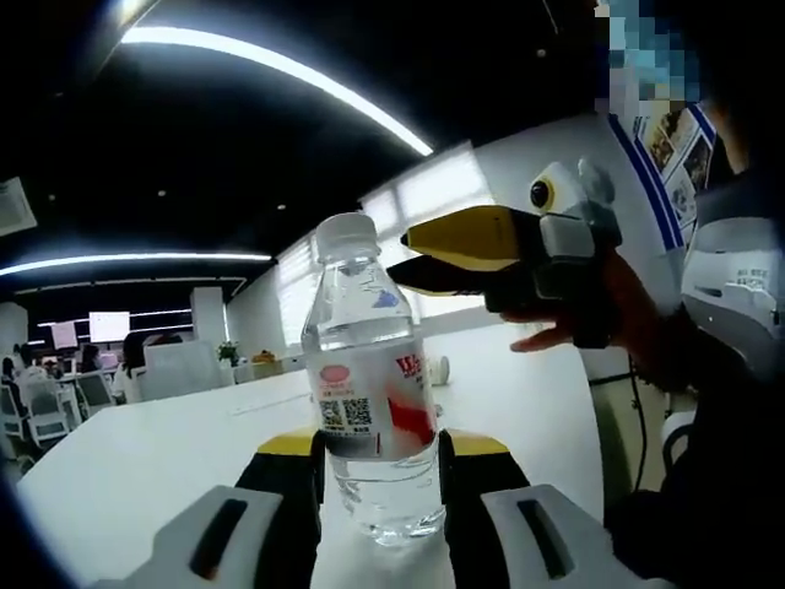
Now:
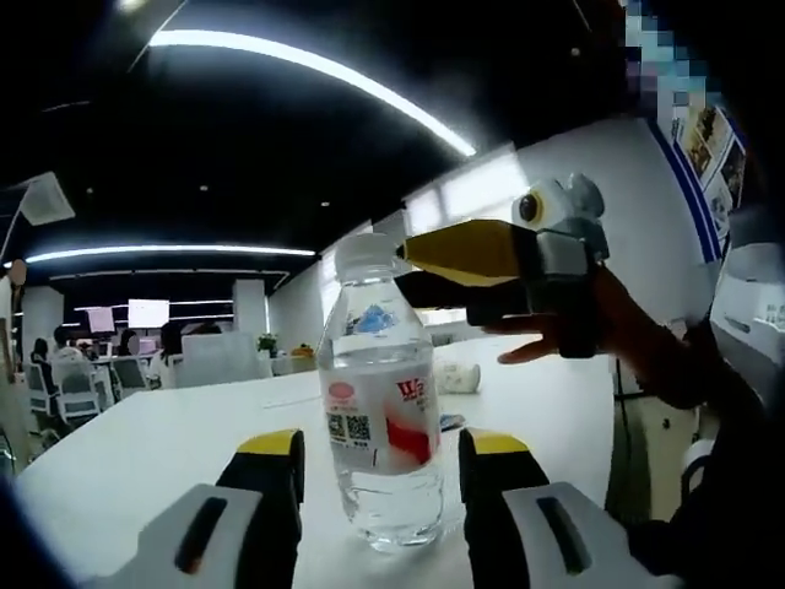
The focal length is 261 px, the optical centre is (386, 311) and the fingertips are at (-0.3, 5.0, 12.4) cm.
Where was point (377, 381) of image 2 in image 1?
[375, 358]
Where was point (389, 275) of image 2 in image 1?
[375, 254]
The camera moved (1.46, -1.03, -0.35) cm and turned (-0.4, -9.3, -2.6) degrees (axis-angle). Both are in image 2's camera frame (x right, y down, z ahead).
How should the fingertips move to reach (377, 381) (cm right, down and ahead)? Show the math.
In image 1: (375, 358)
Lens distortion: small
Without the rotation = (375, 358) rotated by (0.4, 9.3, 2.6) degrees = (415, 357)
Parallax in x = 415 - 377 = 38 px
Pixels from centre = 415 - 386 = 29 px
Depth = (focal length · move right - pixels from centre · move ahead) / parallax = (261 · 1.46 - 29 · (-0.35)) / 38 = (381.06 - (-10.15)) / 38 = 391.21 / 38 = 10.3 cm
Right of the camera = (x - centre x) · depth / focal length = (377 - 386) · 10.3 / 261 = -0.4 cm
Down from the camera = (y - centre y) · depth / focal length = (381 - 311) · 10.3 / 261 = 2.8 cm
From the fingertips = (right, down, depth) - fingertips = (-0.4, 2.8, 10.3) - (-0.3, 5.0, 12.4) = (-0.1, -2.2, -2.1) cm
Between the fingers? no
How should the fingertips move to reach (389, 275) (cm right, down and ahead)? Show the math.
In image 1: (375, 254)
Lens distortion: small
Without the rotation = (375, 254) rotated by (0.4, 9.3, 2.6) degrees = (420, 252)
Parallax in x = 420 - 389 = 31 px
Pixels from centre = 420 - 386 = 34 px
Depth = (focal length · move right - pixels from centre · move ahead) / parallax = (261 · 1.46 - 34 · (-0.35)) / 31 = (381.06 - (-11.9)) / 31 = 392.96 / 31 = 12.7 cm
Right of the camera = (x - centre x) · depth / focal length = (389 - 386) · 12.7 / 261 = 0.1 cm
Down from the camera = (y - centre y) · depth / focal length = (275 - 311) · 12.7 / 261 = -1.8 cm
From the fingertips = (right, down, depth) - fingertips = (0.1, -1.8, 12.7) - (-0.3, 5.0, 12.4) = (0.4, -6.8, 0.3) cm
Between the fingers? no
